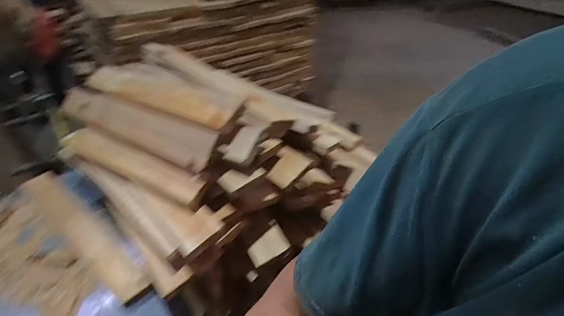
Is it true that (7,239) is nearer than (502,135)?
No

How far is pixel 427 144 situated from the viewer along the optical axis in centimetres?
19.3

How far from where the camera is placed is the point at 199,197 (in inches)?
22.90

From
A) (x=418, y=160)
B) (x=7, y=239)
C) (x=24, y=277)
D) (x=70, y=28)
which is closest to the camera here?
(x=418, y=160)

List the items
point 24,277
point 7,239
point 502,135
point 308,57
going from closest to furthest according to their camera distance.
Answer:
1. point 502,135
2. point 24,277
3. point 7,239
4. point 308,57

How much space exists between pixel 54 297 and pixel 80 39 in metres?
1.691

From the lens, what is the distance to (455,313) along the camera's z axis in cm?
18.2

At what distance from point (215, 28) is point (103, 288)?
1327mm

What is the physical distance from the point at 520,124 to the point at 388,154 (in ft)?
0.271

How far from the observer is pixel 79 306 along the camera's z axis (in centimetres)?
63.5

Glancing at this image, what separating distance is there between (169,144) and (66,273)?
0.348 m

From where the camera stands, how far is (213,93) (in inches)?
26.37

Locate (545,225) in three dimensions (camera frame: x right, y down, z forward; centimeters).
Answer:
(11.5, 3.0, 14.7)

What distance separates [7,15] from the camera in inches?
52.29

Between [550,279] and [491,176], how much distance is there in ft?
0.164

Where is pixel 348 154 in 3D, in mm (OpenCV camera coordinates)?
(173, -10, 884)

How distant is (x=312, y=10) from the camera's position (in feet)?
7.006

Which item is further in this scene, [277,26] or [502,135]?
[277,26]

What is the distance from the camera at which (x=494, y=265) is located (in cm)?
16.3

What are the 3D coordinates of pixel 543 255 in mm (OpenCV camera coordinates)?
(114, 43, 148)

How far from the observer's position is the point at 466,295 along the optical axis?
177 mm

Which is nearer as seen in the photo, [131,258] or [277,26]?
[131,258]

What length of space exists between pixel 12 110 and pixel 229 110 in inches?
46.73
